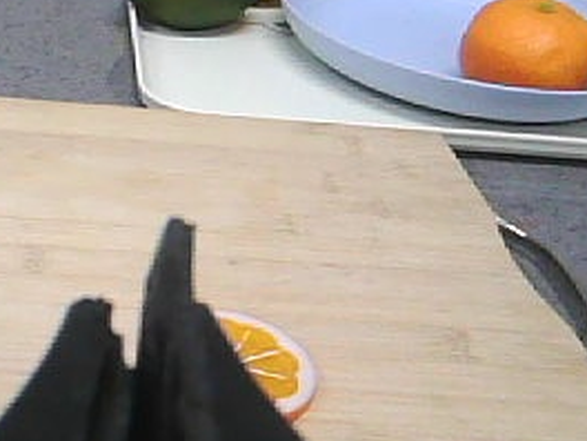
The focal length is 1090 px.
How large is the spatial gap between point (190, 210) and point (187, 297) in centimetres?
33.7

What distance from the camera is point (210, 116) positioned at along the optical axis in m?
0.532

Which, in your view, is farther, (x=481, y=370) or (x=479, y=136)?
(x=479, y=136)

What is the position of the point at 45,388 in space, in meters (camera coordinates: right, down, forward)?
(-0.022, 0.015, 0.098)

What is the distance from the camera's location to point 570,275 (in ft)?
1.575

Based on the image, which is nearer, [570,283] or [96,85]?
[570,283]

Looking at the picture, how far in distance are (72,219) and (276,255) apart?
0.270 ft

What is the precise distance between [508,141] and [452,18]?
0.198 meters

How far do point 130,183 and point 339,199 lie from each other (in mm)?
91

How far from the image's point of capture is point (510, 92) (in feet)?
1.894

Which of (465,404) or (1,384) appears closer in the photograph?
(1,384)

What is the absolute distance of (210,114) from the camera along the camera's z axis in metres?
0.535

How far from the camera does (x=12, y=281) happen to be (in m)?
0.387

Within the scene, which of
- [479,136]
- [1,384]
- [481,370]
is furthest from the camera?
[479,136]

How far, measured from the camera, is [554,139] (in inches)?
23.03

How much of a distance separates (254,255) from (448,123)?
8.30 inches

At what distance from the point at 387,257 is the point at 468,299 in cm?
3.6

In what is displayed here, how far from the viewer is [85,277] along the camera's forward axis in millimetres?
398

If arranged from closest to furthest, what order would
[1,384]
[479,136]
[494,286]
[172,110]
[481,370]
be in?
[1,384] → [481,370] → [494,286] → [172,110] → [479,136]

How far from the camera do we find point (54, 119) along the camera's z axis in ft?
1.643

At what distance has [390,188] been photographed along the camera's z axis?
0.501 m

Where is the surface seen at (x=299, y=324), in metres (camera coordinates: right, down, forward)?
(0.002, 0.037, 0.397)

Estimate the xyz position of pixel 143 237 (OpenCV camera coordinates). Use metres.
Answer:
(-0.059, 0.007, 0.427)
